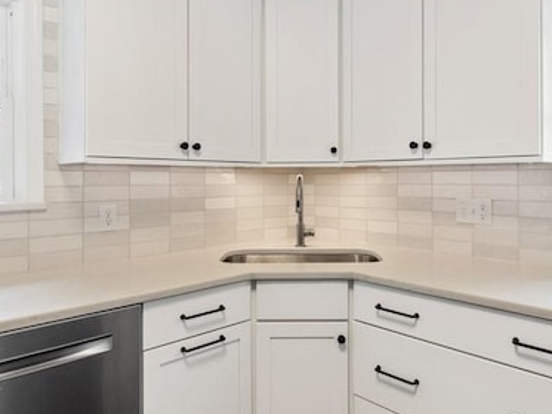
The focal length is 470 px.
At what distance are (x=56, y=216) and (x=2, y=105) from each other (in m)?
0.47

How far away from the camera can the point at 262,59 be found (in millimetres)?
2276

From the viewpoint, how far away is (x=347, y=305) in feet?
6.06

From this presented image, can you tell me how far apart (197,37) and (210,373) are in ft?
4.47

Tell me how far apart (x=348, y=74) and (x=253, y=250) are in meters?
0.99

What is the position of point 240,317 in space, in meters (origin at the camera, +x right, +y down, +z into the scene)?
(-0.13, 0.41, 1.82)

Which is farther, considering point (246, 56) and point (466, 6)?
point (246, 56)

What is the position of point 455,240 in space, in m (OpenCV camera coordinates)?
(0.84, 0.15, 2.17)

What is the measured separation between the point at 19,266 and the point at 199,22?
1215 millimetres

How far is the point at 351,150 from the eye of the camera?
2220 millimetres

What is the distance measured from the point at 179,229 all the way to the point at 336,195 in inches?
36.1

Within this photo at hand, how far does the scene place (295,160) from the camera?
229 cm

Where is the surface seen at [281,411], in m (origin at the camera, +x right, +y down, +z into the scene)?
(0.03, 0.79, 1.89)

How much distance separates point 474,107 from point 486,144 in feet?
0.50

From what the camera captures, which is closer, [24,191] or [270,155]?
[24,191]

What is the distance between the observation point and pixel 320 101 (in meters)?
2.25

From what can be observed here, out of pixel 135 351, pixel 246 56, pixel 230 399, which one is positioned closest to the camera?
pixel 135 351

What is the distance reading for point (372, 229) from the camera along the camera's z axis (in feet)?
8.36

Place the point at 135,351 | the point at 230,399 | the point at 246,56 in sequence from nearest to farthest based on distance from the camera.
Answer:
the point at 135,351 < the point at 230,399 < the point at 246,56

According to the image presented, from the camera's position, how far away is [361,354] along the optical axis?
5.98ft

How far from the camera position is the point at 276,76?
2273 mm

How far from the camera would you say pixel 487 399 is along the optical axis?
1453 mm

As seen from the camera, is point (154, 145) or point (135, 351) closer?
point (135, 351)
